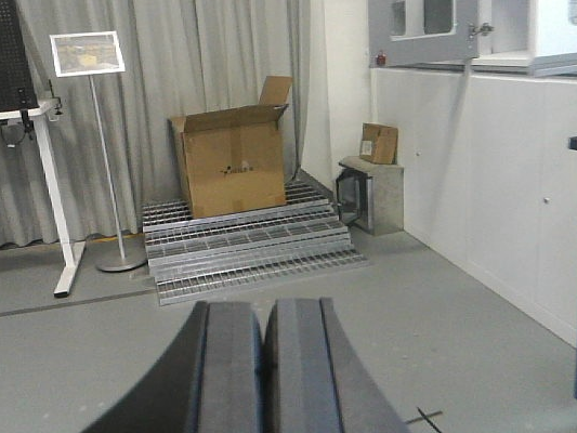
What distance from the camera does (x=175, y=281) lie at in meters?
2.38

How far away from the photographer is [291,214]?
2704mm

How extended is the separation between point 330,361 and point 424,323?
1.97 m

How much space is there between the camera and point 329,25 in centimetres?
294.3

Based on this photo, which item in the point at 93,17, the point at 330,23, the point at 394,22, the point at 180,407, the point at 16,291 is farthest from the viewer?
the point at 330,23

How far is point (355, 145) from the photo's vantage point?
3.18 meters

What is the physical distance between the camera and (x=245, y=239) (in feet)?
8.25

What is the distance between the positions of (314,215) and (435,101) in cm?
79.4

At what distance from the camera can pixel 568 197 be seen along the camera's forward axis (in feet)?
5.55

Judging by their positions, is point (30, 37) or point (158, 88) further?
point (158, 88)

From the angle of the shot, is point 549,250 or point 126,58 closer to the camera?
point 549,250

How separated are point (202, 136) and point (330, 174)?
39.33 inches

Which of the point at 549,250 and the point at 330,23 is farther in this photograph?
the point at 330,23

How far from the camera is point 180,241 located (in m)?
2.49

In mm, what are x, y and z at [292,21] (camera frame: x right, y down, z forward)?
(24, -1100, 2983)

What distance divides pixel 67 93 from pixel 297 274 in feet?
5.13

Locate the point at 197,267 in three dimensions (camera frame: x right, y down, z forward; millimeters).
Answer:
(-413, 233, 2412)

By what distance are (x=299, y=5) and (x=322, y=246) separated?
138.7 cm

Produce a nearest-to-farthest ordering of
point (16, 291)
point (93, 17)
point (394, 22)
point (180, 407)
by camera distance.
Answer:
point (180, 407) → point (394, 22) → point (16, 291) → point (93, 17)

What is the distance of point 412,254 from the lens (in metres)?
2.56

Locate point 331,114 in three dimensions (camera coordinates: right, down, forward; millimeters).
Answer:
(250, -594, 3093)

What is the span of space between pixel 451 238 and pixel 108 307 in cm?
151.6

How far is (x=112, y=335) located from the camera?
79.49 inches
